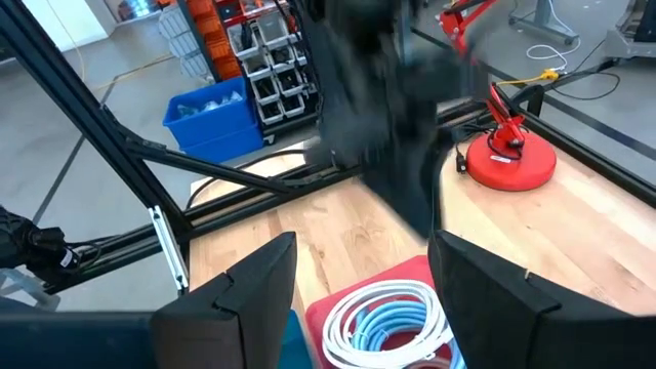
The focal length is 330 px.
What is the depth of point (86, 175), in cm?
273.0
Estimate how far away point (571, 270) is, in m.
0.451
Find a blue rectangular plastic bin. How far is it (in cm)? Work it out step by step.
Position in the image: (206, 126)
Edges: (168, 126), (248, 101)
Size in pixels = √((248 − 168)² + (126 − 101)²) = 84 px
Physical size ≈ 53.3 cm
Distance from the camera = focal length × physical size ÷ size in pixels = 330 × 53.3 ÷ 84 = 209.4 cm
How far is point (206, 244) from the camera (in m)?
0.652
